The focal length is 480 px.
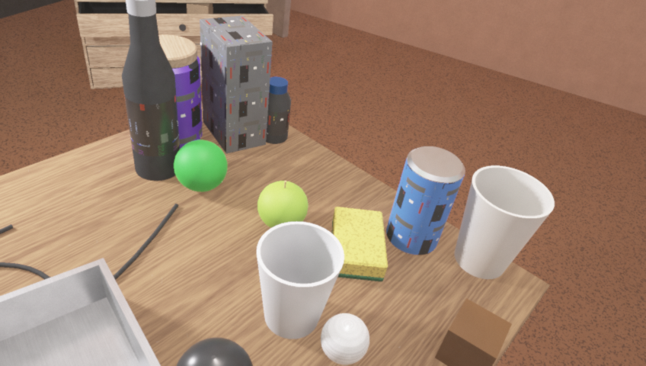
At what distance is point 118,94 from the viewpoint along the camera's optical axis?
2.127 metres

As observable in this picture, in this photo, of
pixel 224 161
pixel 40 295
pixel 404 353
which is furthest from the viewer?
pixel 224 161

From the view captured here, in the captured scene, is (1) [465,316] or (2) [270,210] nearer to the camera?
(1) [465,316]

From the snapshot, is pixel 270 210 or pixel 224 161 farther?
pixel 224 161

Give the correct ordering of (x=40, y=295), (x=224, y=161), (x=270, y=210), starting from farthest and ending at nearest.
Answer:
(x=224, y=161), (x=270, y=210), (x=40, y=295)

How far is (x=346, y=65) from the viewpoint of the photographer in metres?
2.662

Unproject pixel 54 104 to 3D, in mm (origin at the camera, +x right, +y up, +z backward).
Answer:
(-1115, 324, -2004)

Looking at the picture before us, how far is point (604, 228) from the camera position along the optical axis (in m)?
1.828

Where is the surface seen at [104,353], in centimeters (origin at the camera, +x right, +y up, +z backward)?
(-19.9, -15.5, -44.0)

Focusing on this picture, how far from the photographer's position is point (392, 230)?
588 mm

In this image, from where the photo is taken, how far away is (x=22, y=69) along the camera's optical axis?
219.0 cm

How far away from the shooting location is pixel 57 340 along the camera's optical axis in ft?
1.455

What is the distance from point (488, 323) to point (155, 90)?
1.441ft

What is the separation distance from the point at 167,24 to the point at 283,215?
1602 millimetres

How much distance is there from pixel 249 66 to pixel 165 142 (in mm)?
146

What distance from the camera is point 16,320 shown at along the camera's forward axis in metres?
0.434

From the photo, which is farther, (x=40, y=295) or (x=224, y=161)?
(x=224, y=161)

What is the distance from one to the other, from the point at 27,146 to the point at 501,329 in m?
1.838

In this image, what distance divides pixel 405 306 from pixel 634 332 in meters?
1.293

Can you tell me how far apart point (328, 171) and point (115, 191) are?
0.287 meters

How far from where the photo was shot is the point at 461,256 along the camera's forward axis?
0.579 meters

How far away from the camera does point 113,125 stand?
76.49 inches

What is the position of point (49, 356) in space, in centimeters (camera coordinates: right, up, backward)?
(-24.4, -15.5, -43.1)
